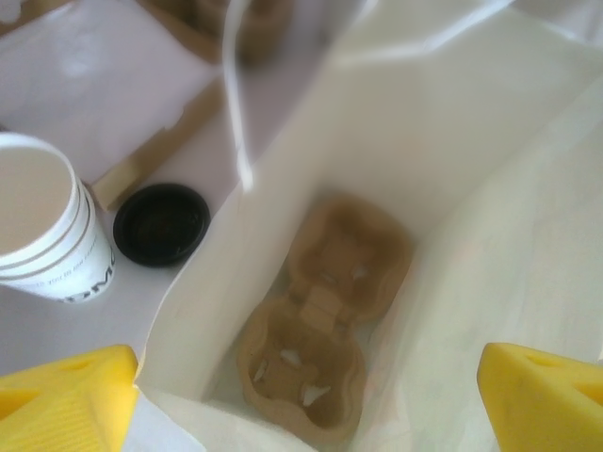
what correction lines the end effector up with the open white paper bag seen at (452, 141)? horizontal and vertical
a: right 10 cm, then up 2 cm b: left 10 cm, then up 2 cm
a
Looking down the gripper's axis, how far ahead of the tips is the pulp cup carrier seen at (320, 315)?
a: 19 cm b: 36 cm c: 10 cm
a
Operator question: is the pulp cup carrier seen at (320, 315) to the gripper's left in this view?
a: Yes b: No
b
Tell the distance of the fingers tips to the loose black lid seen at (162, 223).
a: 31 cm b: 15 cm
a
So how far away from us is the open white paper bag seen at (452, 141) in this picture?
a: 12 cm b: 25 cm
b
